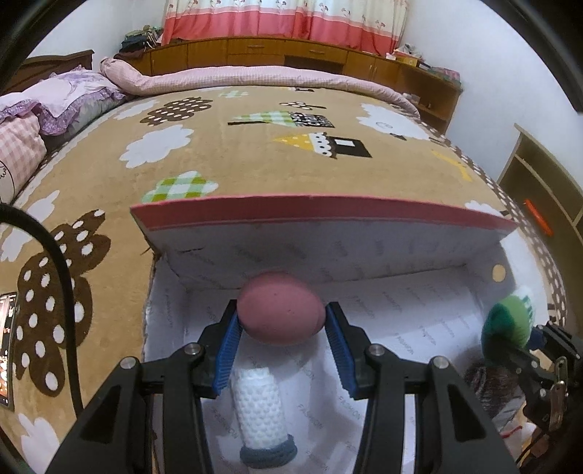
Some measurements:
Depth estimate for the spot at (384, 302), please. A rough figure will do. Approx. 158mm
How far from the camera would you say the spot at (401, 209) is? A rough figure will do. Approx. 95mm
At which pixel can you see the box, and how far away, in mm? (328, 219), 96mm
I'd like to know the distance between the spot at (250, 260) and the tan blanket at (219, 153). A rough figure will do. Approx. 271mm
